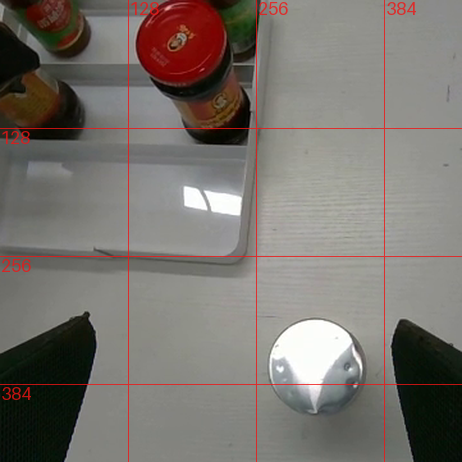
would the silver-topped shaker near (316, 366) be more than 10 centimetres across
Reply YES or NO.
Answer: NO.
